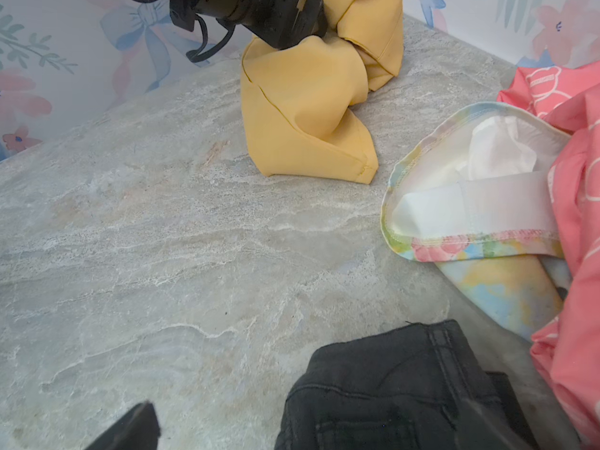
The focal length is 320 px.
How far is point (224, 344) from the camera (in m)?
0.271
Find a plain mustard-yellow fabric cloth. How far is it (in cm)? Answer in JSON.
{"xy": [301, 86], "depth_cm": 33.8}
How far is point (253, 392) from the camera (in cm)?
24.8
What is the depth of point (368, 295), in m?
0.279
